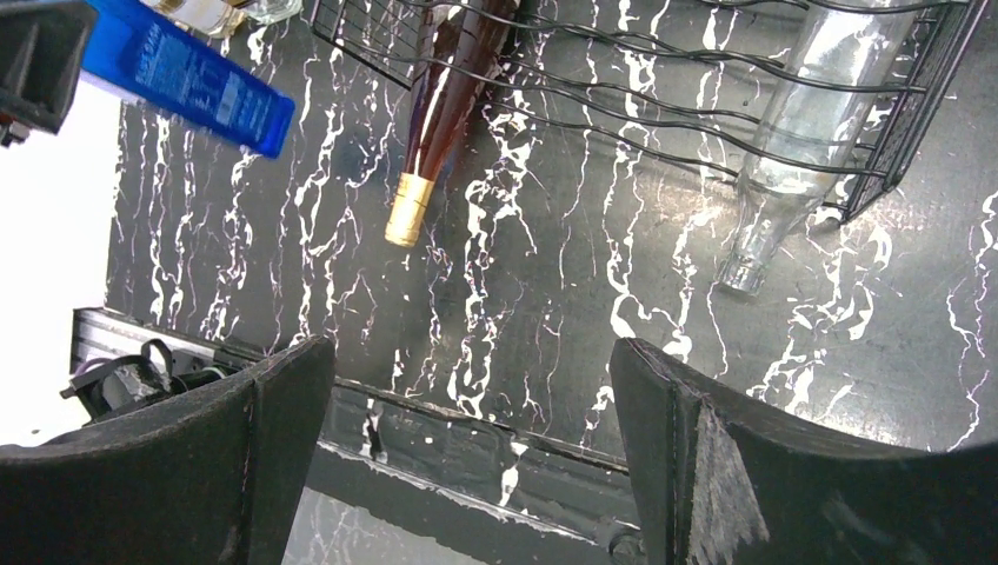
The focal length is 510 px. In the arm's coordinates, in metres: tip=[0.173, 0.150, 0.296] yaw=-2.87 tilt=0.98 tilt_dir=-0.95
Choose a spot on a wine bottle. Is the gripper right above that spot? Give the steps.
Wine bottle: pixel (463, 38)
Where the gripper would land: (646, 318)
Gap right in the picture ≈ -0.129 m
Gap up in the picture ≈ 0.224 m
Picture right, in the arm's axes = (cos(yaw), sin(yaw)) = (cos(-2.87), sin(-2.87)) = (-0.963, -0.268)
Picture up, in the arm's axes = (-sin(yaw), cos(yaw)) = (0.268, -0.963)
Move = gap right × picture right + gap up × picture up = -0.129 × (-0.963, -0.268) + 0.224 × (0.268, -0.963) = (0.184, -0.181) m
New position = tip + move = (0.173, 0.150) + (0.184, -0.181) = (0.357, -0.031) m
Distance to move = √(0.184² + (-0.181)²) = 0.258 m
Lined up (within 0.02 m)? 0.258 ≥ 0.02, so no
